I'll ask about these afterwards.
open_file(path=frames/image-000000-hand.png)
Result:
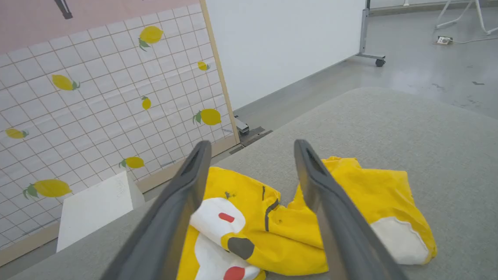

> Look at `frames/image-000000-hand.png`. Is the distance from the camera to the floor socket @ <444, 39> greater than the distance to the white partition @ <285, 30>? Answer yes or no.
Yes
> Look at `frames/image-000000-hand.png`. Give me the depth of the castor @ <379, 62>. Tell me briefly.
Roughly 147.6 cm.
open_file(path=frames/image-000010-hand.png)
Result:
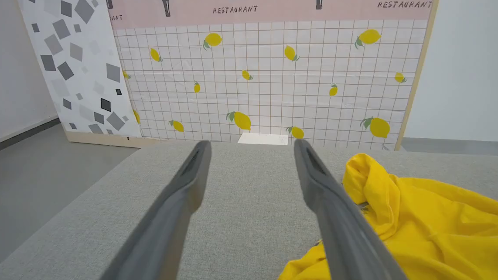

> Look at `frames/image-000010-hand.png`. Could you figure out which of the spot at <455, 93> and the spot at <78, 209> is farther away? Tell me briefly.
Farther: the spot at <455, 93>
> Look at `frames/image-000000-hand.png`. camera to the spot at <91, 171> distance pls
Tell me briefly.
Close to 71.7 cm.
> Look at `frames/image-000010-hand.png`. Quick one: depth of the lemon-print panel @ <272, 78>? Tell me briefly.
Somewhere near 87.0 cm.
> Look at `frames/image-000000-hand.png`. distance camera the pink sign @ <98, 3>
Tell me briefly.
Close to 53.5 cm.
